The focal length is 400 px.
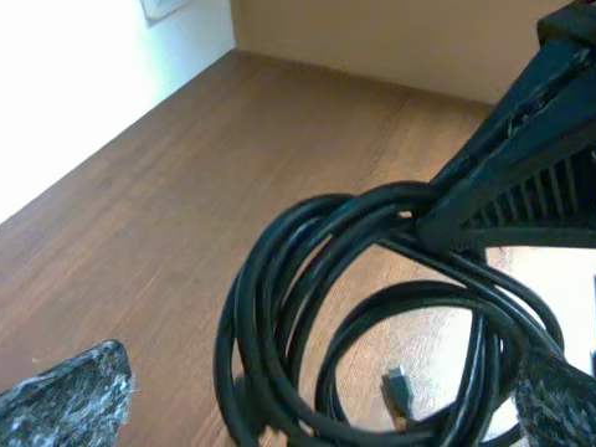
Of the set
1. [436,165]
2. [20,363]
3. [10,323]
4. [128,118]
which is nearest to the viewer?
[20,363]

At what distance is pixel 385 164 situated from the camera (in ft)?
2.046

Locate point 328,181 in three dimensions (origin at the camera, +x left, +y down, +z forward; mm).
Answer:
(-46, -62, 599)

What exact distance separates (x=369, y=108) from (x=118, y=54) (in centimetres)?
42.1

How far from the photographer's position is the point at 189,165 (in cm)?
63.1

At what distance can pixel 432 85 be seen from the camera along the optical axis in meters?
0.775

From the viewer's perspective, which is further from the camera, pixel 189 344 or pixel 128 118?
pixel 128 118

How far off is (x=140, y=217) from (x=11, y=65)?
23.2 centimetres

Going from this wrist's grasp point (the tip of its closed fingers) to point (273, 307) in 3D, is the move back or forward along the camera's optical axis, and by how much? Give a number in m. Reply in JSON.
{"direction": "forward", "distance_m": 0.044}

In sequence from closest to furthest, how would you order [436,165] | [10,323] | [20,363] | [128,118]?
1. [20,363]
2. [10,323]
3. [436,165]
4. [128,118]

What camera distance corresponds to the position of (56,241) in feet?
1.751

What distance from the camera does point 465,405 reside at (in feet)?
0.493

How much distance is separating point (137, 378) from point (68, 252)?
0.205 metres

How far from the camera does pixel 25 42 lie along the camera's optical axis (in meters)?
0.518

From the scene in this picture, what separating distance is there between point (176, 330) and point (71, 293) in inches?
5.47

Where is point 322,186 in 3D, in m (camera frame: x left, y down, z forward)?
(-0.036, -0.054, 0.591)

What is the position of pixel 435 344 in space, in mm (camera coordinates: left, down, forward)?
(-146, 129, 418)

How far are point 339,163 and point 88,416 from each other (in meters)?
0.572

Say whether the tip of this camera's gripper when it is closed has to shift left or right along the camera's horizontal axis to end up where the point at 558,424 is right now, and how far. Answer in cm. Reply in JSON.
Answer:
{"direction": "right", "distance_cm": 4.6}

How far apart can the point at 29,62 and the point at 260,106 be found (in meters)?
0.344

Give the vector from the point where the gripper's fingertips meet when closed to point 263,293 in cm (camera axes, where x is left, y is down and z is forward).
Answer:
(1.8, -1.0, 4.1)

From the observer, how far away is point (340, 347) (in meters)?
0.164

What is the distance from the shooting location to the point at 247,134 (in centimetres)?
68.5

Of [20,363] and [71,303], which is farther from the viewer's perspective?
[71,303]

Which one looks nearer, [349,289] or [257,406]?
[257,406]

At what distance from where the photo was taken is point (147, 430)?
14.76 inches

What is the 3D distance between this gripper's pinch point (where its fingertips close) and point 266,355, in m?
0.044
